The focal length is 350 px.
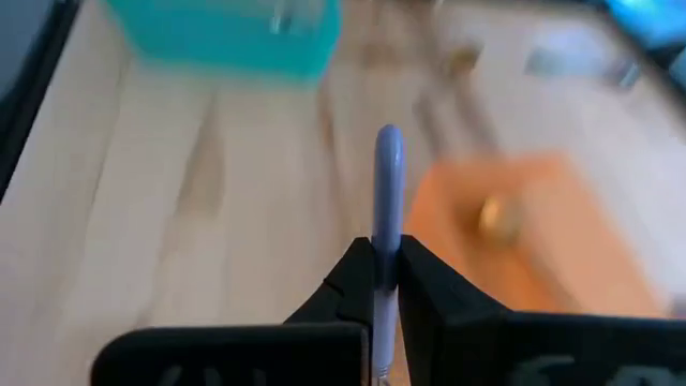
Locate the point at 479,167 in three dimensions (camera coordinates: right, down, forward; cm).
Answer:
(12.6, -2.5, 33.7)

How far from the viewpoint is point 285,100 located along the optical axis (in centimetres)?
32.5

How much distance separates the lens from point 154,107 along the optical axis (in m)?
0.29

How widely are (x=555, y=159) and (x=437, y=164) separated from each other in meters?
0.14

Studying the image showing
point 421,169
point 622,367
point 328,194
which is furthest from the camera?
point 421,169

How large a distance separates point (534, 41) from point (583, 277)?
0.36 metres

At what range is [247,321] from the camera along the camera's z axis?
0.22 m

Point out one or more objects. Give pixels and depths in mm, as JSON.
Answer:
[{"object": "purple-handled utensil", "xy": [388, 183], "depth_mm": 92}]

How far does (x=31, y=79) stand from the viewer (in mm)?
272

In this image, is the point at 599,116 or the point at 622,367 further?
the point at 599,116

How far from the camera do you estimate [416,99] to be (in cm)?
36.9

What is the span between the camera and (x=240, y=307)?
22.2 cm

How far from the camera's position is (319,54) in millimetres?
319

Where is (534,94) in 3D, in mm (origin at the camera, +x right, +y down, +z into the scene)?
(227, -121, 425)

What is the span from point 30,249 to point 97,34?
0.692 feet

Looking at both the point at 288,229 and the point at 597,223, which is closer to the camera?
the point at 288,229

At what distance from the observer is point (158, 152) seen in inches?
10.47

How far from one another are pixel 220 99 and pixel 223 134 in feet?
0.13
